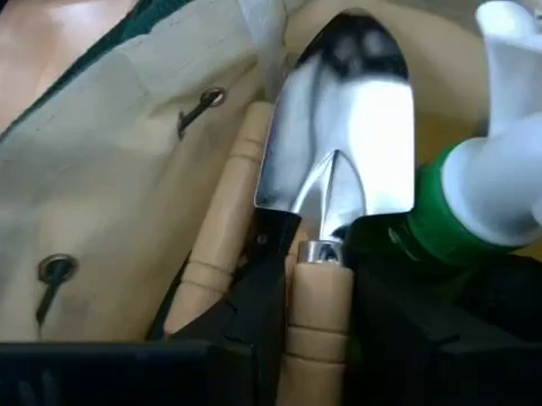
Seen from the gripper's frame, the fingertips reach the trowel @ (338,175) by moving 0.006 m to the right, 0.028 m up and 0.004 m forward.
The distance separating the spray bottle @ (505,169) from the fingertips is 0.056 m.
